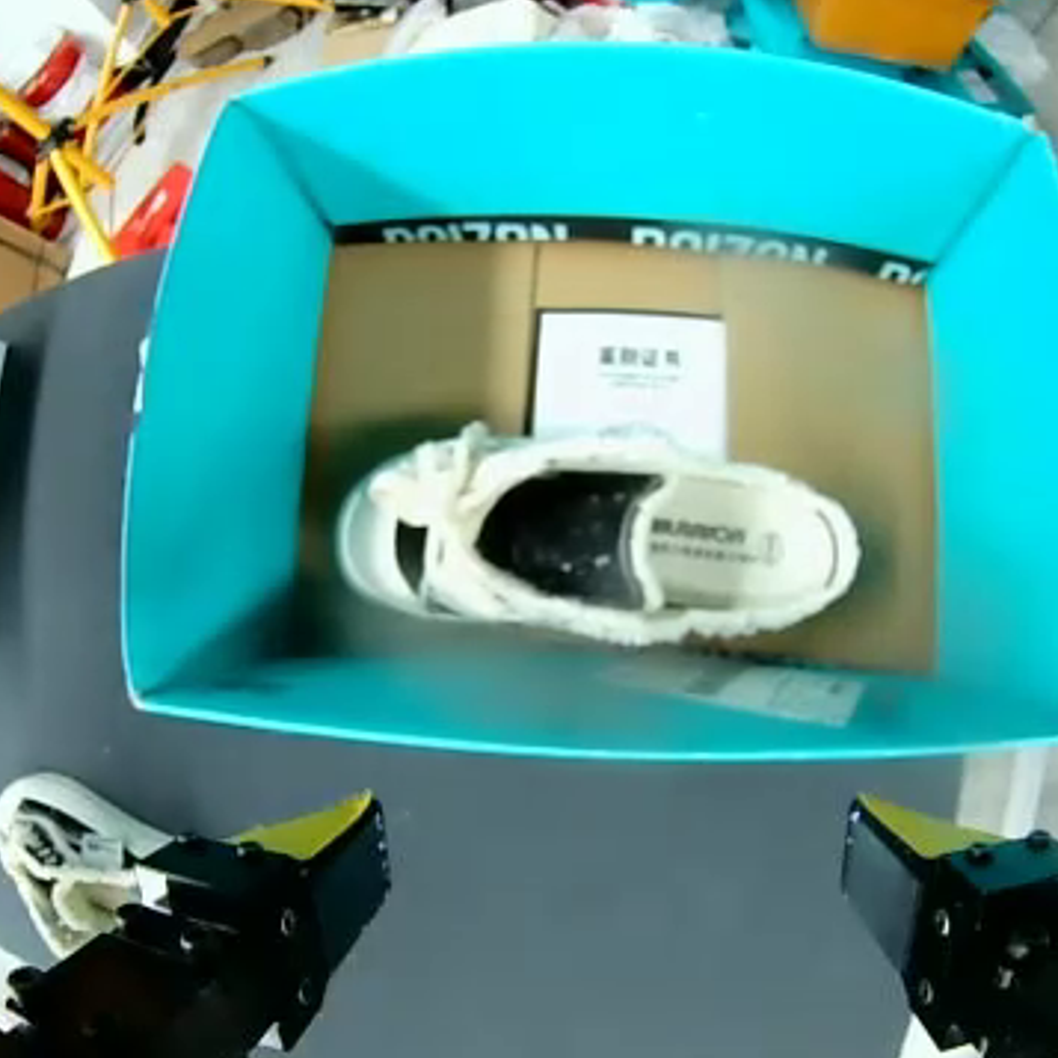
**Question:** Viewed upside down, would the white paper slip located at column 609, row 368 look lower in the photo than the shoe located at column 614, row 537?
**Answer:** yes

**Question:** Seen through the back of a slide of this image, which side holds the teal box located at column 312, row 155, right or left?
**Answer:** right

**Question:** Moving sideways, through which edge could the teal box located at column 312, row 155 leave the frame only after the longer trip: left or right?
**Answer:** right

